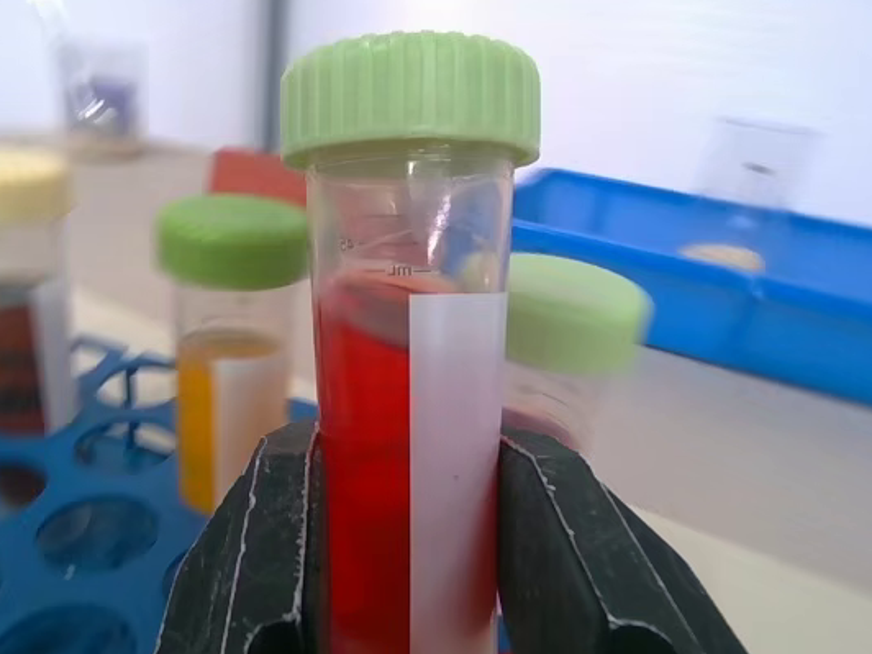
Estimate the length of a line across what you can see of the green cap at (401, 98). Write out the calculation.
Physical span ≈ 3.1 cm
Edge pixels: (280, 100), (537, 96)
Span in the image = √((537 - 280)² + (100 - 96)²) = 257 px
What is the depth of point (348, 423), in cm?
8.1
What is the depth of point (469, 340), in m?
0.076
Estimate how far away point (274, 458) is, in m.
0.079
